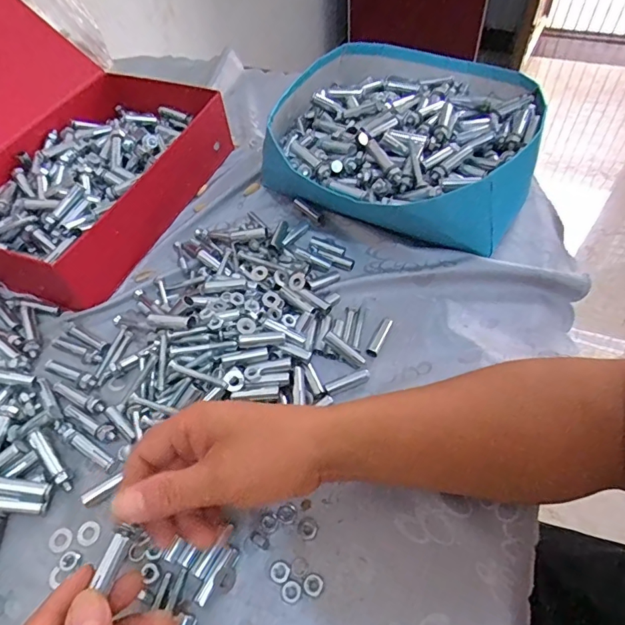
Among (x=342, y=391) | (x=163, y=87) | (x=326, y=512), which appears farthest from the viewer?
(x=163, y=87)

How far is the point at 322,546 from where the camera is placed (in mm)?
327

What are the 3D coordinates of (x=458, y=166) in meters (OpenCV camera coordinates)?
(0.144, -0.144, 0.457)

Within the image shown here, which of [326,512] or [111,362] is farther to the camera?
[111,362]

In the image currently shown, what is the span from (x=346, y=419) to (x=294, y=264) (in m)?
0.220

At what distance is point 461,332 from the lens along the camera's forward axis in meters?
0.425

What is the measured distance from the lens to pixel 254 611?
0.306 m

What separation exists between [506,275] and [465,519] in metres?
0.232

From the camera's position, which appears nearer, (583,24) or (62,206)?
(62,206)

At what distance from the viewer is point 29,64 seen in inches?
21.83

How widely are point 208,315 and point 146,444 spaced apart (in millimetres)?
140

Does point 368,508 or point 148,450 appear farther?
point 368,508

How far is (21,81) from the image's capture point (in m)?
0.546

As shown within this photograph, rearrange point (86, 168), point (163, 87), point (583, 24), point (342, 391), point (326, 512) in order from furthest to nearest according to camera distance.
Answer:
point (583, 24), point (163, 87), point (86, 168), point (342, 391), point (326, 512)

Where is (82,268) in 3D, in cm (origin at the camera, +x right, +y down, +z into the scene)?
(-21.6, -4.2, 43.7)

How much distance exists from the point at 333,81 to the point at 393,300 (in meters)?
0.332

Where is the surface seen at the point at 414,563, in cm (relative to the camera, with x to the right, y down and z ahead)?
(7.0, 17.2, 32.0)

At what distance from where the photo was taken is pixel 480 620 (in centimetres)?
30.0

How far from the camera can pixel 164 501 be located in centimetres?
26.0

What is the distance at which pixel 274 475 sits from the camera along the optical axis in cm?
26.8

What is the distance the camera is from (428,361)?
1.338 ft

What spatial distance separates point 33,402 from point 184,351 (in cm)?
13.6

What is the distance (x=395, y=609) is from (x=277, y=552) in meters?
0.085
